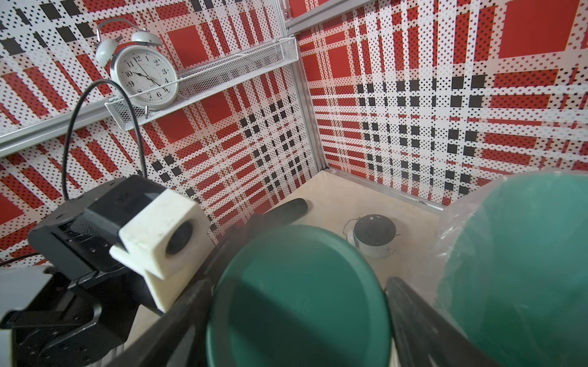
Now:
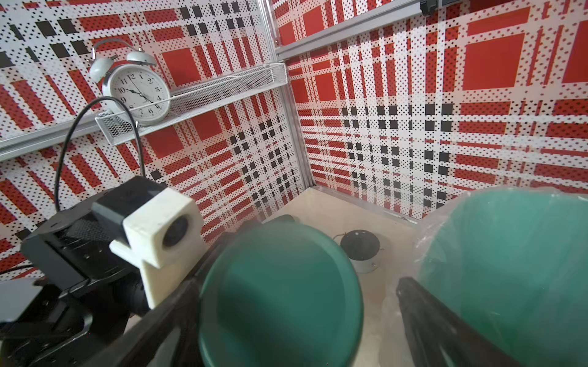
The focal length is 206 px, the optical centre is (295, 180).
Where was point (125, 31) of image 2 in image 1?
[128, 10]
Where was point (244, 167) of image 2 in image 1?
[256, 150]
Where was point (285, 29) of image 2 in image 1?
[296, 0]
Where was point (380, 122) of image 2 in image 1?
[400, 99]
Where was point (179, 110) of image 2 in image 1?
[188, 93]
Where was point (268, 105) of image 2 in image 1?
[278, 84]
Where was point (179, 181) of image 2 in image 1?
[192, 166]
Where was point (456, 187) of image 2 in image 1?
[482, 170]
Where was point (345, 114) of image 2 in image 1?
[361, 91]
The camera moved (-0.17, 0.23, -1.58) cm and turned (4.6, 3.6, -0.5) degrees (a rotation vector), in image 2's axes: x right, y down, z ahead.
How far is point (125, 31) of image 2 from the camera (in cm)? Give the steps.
Same point in image 1: (128, 10)
Lens distortion: small, but non-square pixels can throw off triangulation
Estimated depth ≈ 45.2 cm
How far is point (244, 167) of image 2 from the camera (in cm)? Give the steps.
Same point in image 1: (256, 150)
Lens distortion: small
Corrected for the turn = (256, 150) rotated by (-4.6, -3.6, 0.5) degrees = (243, 166)
Shift in x = 243 - 244 = -1 px, too small to triangulate
Estimated depth ≈ 70.3 cm
